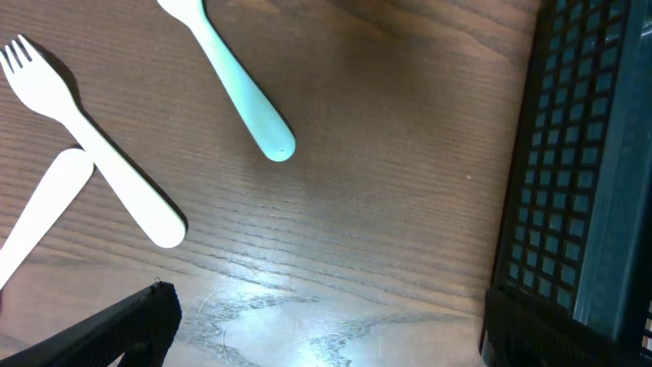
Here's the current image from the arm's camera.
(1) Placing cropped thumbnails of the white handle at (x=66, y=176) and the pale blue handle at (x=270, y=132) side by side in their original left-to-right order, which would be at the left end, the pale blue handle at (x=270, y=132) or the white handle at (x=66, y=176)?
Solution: the white handle
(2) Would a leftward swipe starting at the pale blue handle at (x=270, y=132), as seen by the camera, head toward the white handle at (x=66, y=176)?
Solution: yes
